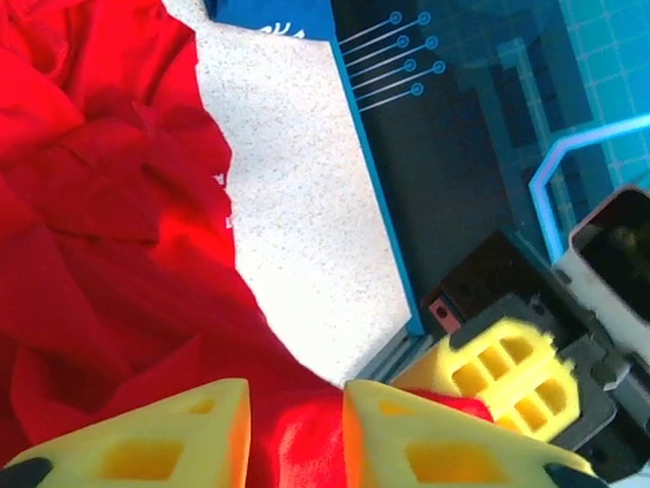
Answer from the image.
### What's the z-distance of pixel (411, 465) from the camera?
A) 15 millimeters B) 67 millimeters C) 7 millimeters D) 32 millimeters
B

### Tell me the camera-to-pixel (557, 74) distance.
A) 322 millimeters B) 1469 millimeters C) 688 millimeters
C

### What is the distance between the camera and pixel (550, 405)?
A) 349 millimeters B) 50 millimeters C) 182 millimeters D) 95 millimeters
C

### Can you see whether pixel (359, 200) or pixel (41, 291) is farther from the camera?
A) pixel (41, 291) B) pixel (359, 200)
B

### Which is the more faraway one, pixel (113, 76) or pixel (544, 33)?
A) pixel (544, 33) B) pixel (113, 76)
A

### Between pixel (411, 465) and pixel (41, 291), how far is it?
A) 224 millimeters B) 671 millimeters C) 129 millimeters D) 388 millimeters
A

